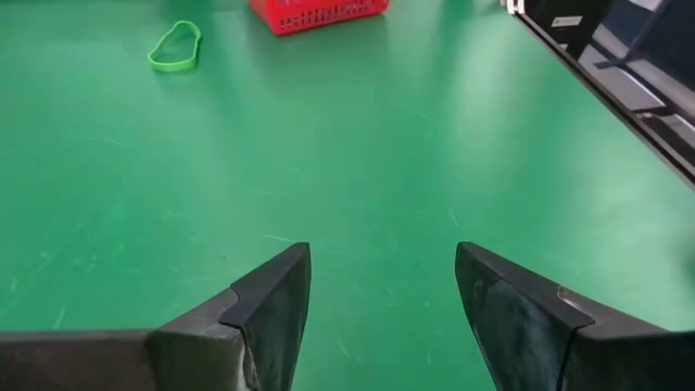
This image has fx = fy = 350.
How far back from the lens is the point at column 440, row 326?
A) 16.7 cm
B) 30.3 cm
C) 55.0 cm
A

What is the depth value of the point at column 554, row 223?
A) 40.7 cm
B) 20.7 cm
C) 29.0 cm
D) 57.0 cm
B

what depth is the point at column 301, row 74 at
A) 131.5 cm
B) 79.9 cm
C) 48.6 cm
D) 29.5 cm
D

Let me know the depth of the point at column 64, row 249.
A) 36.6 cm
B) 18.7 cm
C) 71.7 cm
B

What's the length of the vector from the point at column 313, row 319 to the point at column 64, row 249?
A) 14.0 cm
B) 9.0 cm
A

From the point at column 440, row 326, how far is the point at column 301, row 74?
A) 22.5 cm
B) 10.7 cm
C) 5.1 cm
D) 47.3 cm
A

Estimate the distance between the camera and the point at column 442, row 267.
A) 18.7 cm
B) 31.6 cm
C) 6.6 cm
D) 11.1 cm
A

